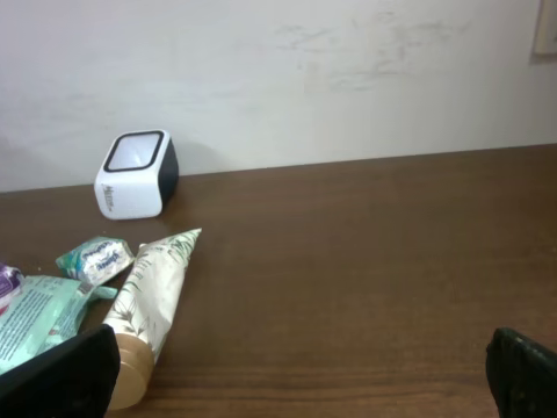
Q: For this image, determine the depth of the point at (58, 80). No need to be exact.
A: Close to 0.59 m.
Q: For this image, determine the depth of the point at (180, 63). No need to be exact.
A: Close to 0.57 m.
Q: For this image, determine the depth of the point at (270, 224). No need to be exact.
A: Close to 0.47 m.
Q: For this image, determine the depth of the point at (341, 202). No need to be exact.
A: Close to 0.50 m.
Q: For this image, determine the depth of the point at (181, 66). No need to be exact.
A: Close to 0.57 m.
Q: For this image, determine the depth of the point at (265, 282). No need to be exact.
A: Close to 0.38 m.
